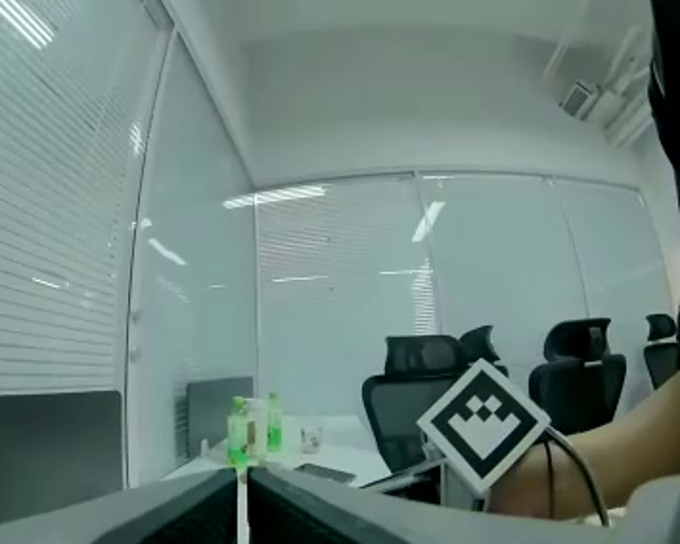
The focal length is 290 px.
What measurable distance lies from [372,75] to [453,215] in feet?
4.580

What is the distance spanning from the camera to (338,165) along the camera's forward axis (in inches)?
84.85

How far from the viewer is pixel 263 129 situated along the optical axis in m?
2.231

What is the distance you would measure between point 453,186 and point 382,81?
1.092 meters

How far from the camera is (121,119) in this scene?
1.882 ft

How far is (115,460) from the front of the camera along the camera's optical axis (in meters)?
0.353

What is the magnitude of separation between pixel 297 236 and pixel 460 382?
1891 millimetres

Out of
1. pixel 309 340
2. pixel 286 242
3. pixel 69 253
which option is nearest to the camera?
pixel 69 253

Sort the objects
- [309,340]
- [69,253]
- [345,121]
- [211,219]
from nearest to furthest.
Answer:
[69,253] → [211,219] → [309,340] → [345,121]

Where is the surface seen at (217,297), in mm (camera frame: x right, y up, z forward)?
(-509, -100, 1141)

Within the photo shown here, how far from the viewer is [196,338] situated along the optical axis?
2.881 ft

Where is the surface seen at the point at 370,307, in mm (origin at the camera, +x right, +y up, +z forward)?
(198, -221, 1892)

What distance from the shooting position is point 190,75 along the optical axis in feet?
3.553

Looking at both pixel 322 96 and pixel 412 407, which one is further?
pixel 322 96

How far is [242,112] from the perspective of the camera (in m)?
1.943

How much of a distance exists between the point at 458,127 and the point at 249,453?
2630 mm

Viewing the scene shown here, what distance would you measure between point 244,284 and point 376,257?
895 millimetres

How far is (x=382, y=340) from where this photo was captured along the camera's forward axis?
183.0cm

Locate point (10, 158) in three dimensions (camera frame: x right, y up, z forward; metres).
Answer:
(-0.480, 0.218, 0.258)

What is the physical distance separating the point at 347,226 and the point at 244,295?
0.890 metres

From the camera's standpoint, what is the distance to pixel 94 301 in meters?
0.426

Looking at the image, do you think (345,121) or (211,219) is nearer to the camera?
(211,219)

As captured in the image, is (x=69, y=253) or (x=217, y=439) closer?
(x=69, y=253)
